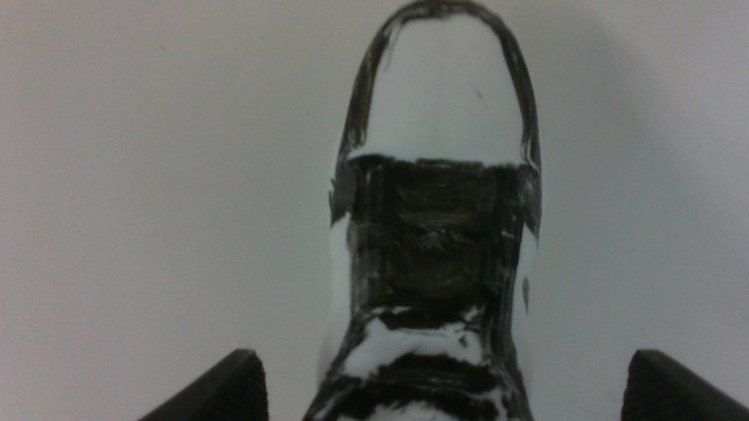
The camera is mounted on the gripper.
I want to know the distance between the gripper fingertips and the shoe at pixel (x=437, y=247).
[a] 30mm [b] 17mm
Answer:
a
